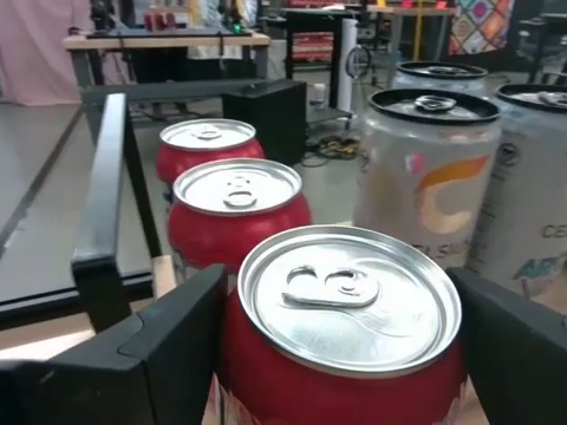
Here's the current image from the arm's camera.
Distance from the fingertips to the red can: one inch.
